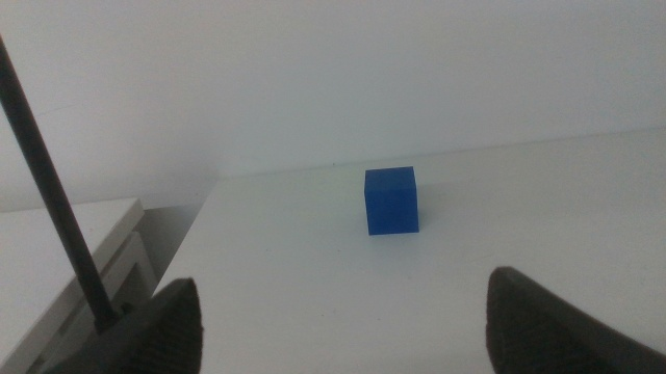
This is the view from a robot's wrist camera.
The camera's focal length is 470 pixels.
**To reach the blue cube near (x=391, y=208), does the thin dark rod near (x=13, y=97) need to go left or right, judging by the image?**
right

**Is advancing the gripper 20 centimetres enough to take its fingertips past the blue cube near (x=391, y=208)? (yes/no)**
No

**Moving forward 10 centimetres, would the gripper's fingertips go farther than the thin dark rod near (x=13, y=97)? (yes/no)**
No

**To put the thin dark rod near (x=13, y=97) at the blue cube near (x=391, y=208), which way in the frame must it move? Answer with up or down.**
down

